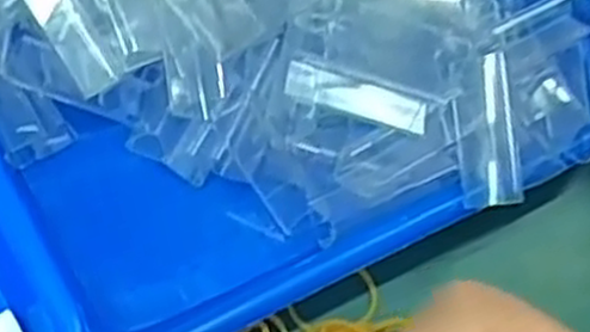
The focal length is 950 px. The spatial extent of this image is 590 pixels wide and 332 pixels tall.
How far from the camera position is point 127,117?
0.373 meters

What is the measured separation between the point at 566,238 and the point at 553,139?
2.33 inches

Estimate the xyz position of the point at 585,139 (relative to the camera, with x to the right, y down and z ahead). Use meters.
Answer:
(0.106, -0.009, 0.372)

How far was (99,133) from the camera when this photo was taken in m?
0.371

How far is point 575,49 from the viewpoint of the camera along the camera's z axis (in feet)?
1.300

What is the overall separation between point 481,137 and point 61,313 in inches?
6.55

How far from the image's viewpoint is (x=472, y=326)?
0.176 meters

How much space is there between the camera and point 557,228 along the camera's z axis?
0.404 meters

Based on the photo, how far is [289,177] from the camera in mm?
367

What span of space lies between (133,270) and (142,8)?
0.323 ft

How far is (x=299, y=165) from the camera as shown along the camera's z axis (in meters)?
0.366

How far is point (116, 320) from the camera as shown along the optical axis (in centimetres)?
33.4

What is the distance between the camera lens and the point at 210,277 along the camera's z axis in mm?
352

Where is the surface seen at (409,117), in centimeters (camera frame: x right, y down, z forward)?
(4.1, -1.7, 35.6)

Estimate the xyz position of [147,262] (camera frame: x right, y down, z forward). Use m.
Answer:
(-0.056, 0.036, 0.352)
